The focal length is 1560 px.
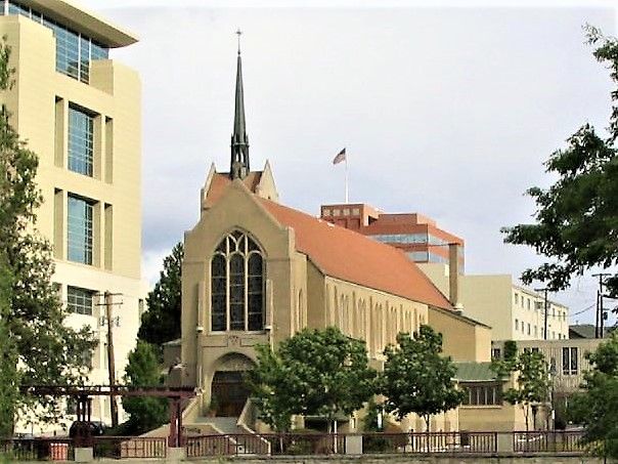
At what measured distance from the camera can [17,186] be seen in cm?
5291

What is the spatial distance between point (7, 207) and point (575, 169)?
26.0 m

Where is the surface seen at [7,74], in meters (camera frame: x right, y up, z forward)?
(-8.48, 4.43, 43.97)

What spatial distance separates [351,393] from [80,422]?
644 inches

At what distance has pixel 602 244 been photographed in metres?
26.8

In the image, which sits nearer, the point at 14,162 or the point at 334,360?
the point at 14,162

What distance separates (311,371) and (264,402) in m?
3.81

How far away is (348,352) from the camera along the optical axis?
260 feet

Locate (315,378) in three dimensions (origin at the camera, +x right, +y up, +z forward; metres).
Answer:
(0.33, -7.21, 77.00)

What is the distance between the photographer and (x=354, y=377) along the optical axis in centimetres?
7769

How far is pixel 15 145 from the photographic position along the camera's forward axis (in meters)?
54.2

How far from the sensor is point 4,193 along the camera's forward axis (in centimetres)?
5053

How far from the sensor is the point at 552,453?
56.8 meters

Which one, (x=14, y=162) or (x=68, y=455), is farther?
(x=68, y=455)

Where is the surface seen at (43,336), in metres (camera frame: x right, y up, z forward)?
(-10.18, -4.00, 59.91)

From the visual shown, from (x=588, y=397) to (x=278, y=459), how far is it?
77.8 feet

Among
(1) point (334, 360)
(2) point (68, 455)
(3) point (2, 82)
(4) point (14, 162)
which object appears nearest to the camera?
(3) point (2, 82)

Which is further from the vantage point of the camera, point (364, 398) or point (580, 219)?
point (364, 398)

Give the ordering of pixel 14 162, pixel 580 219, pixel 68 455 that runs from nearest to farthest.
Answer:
1. pixel 580 219
2. pixel 14 162
3. pixel 68 455

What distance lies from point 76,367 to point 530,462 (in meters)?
19.2

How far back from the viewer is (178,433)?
65.2 m

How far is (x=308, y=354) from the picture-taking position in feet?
257

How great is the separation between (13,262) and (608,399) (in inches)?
1263
